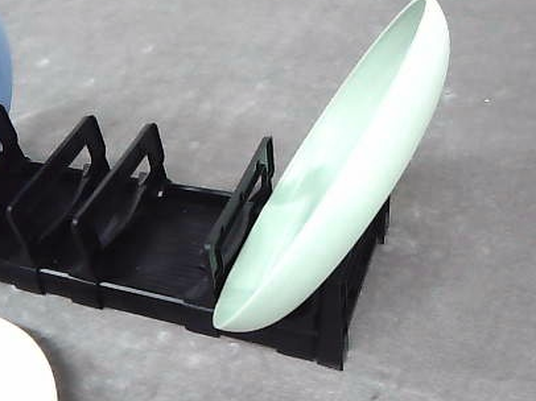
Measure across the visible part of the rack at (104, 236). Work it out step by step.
True span ≈ 12.9 cm
Edges: (103, 306), (148, 125)
Span in the image = √((148 - 103)² + (306 - 125)²) = 187 px
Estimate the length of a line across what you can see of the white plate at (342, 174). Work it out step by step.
True span ≈ 16.7 cm
Edges: (238, 330), (444, 20)
Span in the image = √((444 - 238)² + (330 - 20)²) = 372 px
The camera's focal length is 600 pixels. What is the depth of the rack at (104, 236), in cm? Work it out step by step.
Distance from the camera = focal length · true span / span in the image = 600 · 12.9 / 187 = 41.4 cm
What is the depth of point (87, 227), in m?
0.368
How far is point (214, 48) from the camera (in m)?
0.635
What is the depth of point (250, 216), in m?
0.397
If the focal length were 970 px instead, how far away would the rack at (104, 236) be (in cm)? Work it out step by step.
Distance from the camera = focal length · true span / span in the image = 970 · 12.9 / 187 = 66.9 cm
